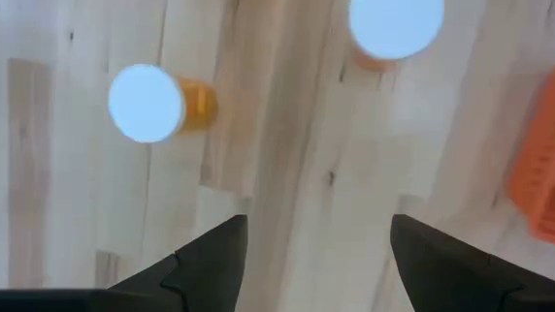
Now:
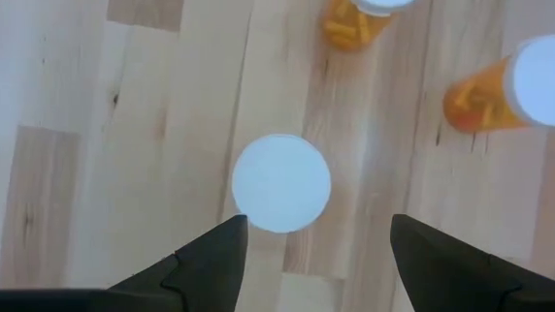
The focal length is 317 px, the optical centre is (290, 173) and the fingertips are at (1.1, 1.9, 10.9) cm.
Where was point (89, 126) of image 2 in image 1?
[55, 58]
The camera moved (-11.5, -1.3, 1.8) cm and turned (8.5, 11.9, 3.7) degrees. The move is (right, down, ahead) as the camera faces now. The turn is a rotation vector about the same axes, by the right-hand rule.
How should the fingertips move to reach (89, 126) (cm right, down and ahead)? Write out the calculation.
Match in image 1: (55, 58)
Lens distortion: small
With the camera's turn undone = (55, 58) rotated by (-8.5, -11.9, -3.7) degrees = (-60, 111)
Shift in x = -60 - 89 = -149 px
Pixels from centre = -60 - 290 = -350 px
Depth = (focal length * move right - pixels from centre * move ahead) / shift = (317 * (-11.5) - (-350) * 1.8) / (-149) = (-3645.5 - (-630)) / (-149) = -3015.5 / (-149) = 20.2 cm
Right of the camera = (x - centre x) * depth / focal length = (89 - 290) * 20.2 / 317 = -12.8 cm
Down from the camera = (y - centre y) * depth / focal length = (126 - 173) * 20.2 / 317 = -3.0 cm
Offset = (right, down, depth) - fingertips = (-12.8, -3.0, 20.2) - (1.1, 1.9, 10.9) = (-13.9, -4.9, 9.3) cm
Between the fingers? no
